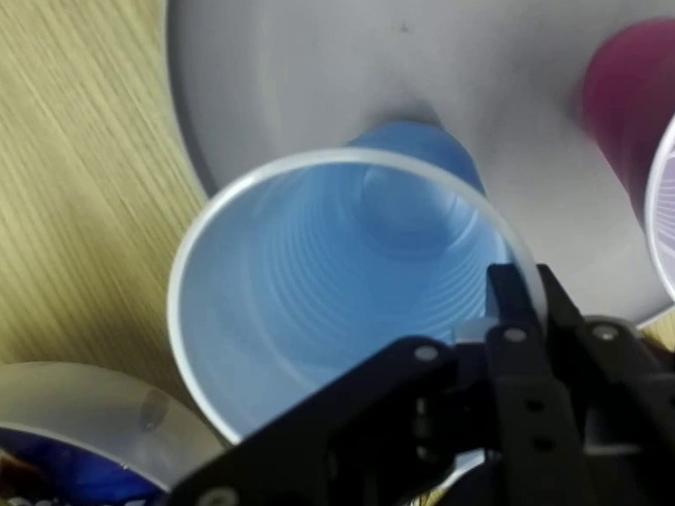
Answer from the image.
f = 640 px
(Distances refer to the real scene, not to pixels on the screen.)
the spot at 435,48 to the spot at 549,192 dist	0.080 m.
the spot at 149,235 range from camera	0.306 m.
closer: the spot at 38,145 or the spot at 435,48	The spot at 435,48.
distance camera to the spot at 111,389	0.281 m.
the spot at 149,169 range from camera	0.292 m.
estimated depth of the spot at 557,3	0.239 m.
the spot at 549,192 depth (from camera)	0.272 m.
